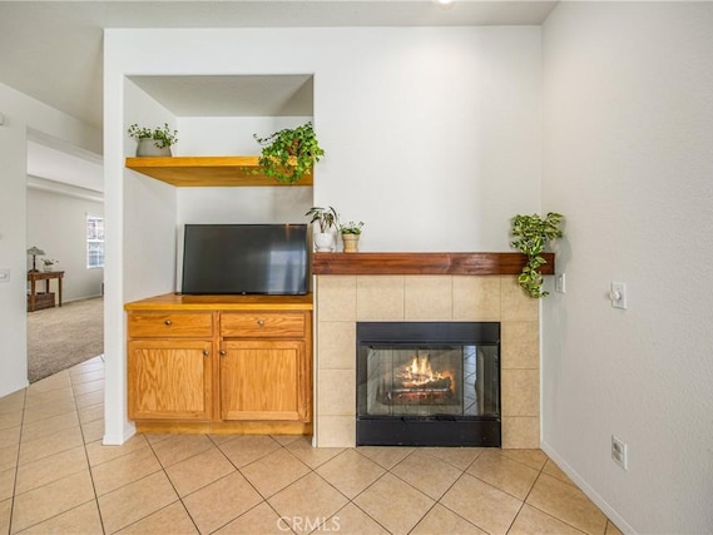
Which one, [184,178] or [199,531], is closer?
[199,531]

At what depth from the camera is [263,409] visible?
6.65 feet

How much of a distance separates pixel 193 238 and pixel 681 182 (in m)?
2.88

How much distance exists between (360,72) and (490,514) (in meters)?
2.61

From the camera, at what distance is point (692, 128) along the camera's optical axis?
3.96 ft

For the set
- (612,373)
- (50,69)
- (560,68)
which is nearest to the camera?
(612,373)

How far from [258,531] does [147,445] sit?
3.59ft

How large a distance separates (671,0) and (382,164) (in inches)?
53.8

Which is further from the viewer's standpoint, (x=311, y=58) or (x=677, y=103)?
(x=311, y=58)

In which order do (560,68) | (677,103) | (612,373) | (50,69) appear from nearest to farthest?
1. (677,103)
2. (612,373)
3. (560,68)
4. (50,69)

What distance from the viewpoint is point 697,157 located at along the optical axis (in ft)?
3.89

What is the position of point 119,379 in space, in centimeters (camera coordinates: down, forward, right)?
(74, 198, -157)

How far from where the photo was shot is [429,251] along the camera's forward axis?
2111 millimetres

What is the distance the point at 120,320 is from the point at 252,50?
1991 millimetres

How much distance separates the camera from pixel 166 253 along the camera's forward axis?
8.19ft

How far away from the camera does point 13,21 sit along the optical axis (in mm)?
1893

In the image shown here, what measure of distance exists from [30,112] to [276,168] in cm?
279

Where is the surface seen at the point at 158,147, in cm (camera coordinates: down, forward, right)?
(-84, 212, -140)

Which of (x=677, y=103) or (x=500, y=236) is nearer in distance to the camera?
(x=677, y=103)

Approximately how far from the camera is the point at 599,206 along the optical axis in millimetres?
1624

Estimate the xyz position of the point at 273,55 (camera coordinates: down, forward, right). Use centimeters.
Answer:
(-141, 205, -56)

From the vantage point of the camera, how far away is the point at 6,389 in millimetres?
2617

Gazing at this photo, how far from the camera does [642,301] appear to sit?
139cm
